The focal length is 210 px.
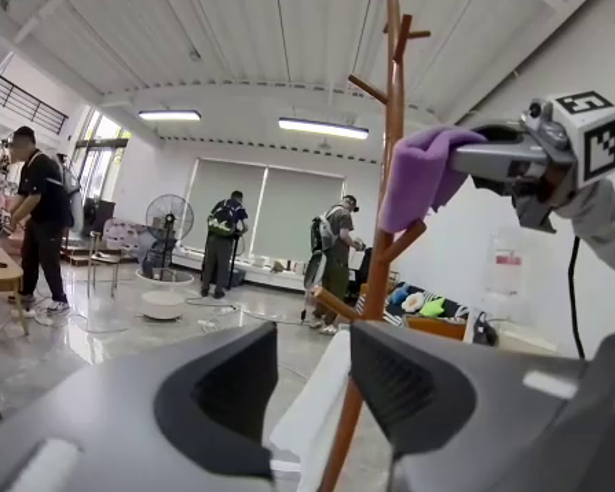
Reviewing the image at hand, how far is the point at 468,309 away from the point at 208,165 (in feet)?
16.754

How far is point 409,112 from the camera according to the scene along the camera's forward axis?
2.051 meters

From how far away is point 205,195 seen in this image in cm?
422.3

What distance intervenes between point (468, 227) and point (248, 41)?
9.660 feet

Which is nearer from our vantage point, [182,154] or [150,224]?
[150,224]

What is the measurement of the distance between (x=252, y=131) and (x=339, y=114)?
1.724m

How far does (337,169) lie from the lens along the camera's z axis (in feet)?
13.342

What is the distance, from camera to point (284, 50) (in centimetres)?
154.1

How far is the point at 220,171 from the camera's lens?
13.753ft

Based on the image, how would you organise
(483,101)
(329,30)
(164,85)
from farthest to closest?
(164,85)
(483,101)
(329,30)

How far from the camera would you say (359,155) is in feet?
12.420

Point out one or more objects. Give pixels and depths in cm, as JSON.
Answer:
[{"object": "pole", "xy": [394, 107], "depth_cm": 30.0}, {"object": "cloth", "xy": [423, 175], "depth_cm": 17.0}]

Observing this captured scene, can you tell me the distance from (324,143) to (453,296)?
268.4cm

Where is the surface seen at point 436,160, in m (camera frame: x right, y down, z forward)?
(0.116, -0.075, 0.156)

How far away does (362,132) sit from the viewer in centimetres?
230.5

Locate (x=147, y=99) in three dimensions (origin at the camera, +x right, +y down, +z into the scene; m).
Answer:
(-2.468, -2.139, 2.246)

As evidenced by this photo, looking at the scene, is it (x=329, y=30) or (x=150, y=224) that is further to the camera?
(x=150, y=224)

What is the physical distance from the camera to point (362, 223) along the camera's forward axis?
4.110 metres
